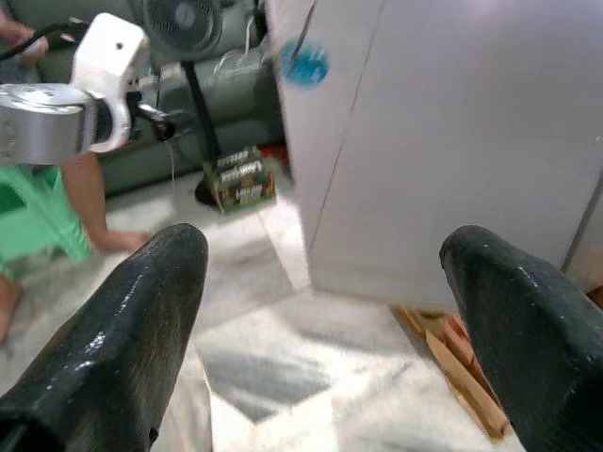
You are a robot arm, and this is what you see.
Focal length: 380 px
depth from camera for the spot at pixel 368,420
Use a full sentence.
Along the camera's viewing axis, the spot at pixel 368,420 is 81.2cm out.
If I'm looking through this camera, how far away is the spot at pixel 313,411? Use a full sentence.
The distance from the camera to the spot at pixel 313,411 is 84.8cm.
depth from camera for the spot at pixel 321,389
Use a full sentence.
The camera sees the spot at pixel 321,389 at a depth of 88.0cm.
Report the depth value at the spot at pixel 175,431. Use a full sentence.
Looking through the camera, the spot at pixel 175,431 is about 87.0cm away.
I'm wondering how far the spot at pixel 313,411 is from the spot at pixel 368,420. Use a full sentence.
The vector from the spot at pixel 368,420 to the spot at pixel 313,411 has a length of 12.3cm.
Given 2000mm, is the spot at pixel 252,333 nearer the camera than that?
Yes.
